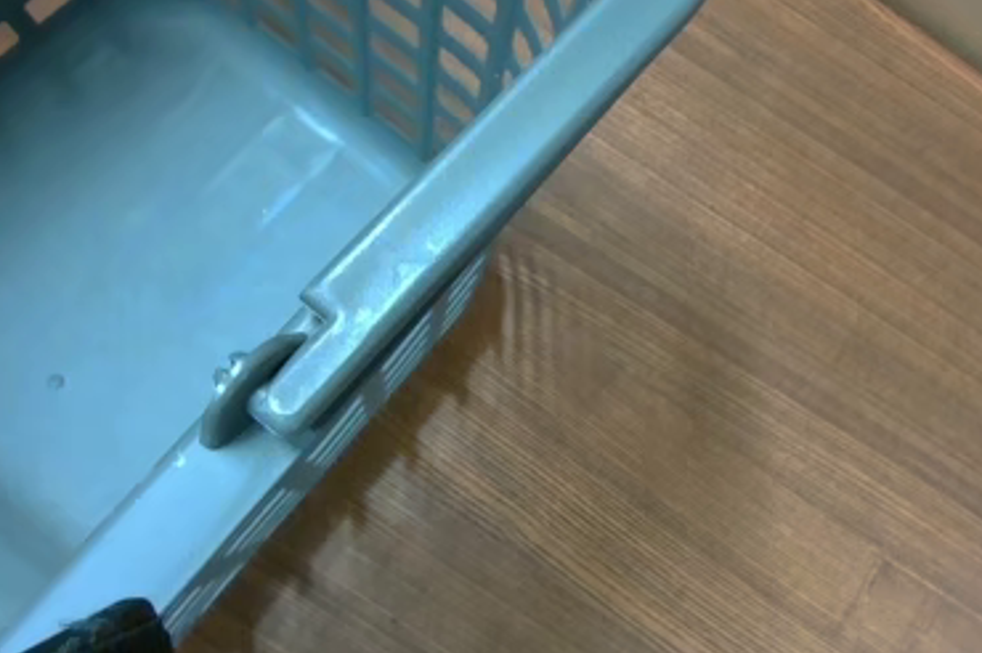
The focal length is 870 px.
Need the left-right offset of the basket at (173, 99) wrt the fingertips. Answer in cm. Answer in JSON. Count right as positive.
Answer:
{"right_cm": -20.4}
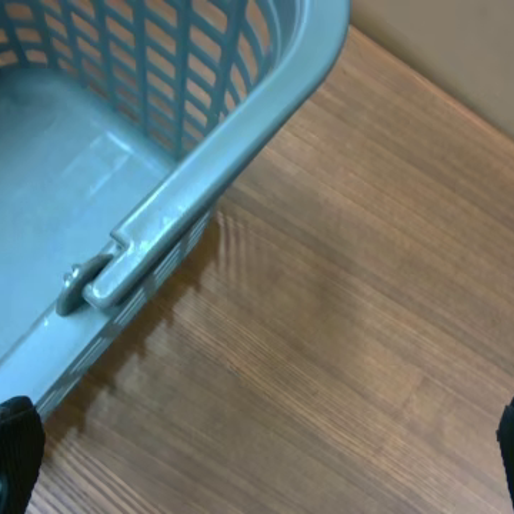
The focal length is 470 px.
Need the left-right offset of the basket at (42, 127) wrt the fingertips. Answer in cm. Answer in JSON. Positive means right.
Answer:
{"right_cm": -20.4}
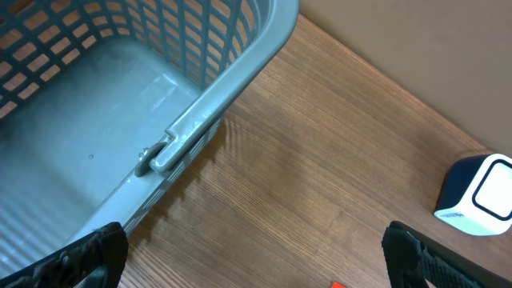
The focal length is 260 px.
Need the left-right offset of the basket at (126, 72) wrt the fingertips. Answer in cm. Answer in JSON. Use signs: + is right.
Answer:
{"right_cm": -20.4}
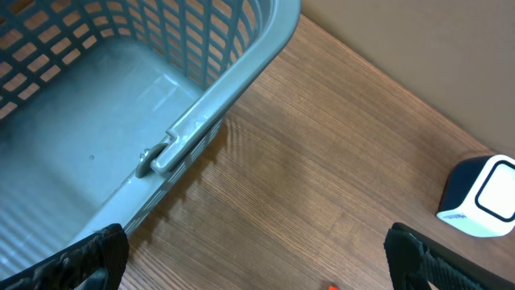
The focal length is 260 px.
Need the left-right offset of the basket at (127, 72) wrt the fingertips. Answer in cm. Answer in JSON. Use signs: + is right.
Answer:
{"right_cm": -20.4}
